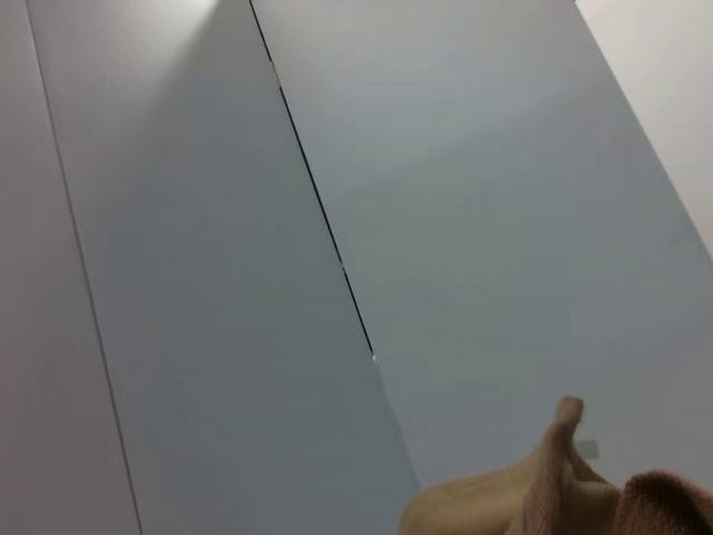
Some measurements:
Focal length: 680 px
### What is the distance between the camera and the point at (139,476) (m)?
0.553

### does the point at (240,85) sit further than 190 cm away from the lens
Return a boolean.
False

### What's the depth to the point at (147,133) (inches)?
29.7

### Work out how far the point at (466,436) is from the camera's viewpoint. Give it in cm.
84.0

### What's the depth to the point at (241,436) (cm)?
66.1

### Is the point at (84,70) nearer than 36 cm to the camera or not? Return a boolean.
False

